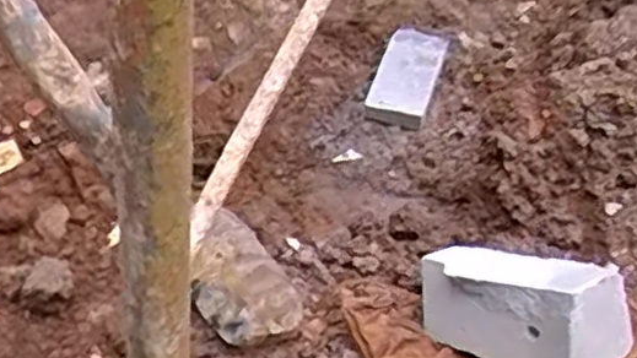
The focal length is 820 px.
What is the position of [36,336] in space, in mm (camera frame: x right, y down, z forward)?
(-361, 202, 1075)

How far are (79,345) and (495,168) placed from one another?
0.58 metres

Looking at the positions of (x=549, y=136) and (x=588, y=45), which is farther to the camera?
(x=588, y=45)

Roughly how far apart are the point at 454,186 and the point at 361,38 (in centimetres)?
48.2

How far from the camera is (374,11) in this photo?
5.941ft

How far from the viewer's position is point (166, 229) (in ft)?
1.58

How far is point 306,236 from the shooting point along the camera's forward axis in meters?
1.18

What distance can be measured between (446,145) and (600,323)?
1.807ft

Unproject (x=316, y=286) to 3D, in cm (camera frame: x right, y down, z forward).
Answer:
(-0.3, 14.2, 109.1)

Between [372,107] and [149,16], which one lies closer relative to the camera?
[149,16]

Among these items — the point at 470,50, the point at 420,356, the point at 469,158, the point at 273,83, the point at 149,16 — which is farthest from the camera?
the point at 470,50

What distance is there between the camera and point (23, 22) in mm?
447

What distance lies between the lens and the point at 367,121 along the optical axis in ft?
4.82

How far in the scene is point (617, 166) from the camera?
3.356 ft

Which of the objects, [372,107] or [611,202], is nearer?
[611,202]

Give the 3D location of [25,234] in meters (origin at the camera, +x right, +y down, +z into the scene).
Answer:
(-0.418, 0.079, 1.194)

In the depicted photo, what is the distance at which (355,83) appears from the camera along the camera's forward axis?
5.034 ft

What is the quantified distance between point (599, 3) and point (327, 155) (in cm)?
53.1

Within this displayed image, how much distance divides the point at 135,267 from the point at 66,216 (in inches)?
30.51

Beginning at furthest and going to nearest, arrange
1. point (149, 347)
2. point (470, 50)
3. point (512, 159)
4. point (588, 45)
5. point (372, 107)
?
point (470, 50) > point (372, 107) > point (588, 45) > point (512, 159) > point (149, 347)

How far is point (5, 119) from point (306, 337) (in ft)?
2.21

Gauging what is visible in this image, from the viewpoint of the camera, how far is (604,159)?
1.03 metres

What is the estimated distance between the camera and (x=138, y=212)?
469 millimetres
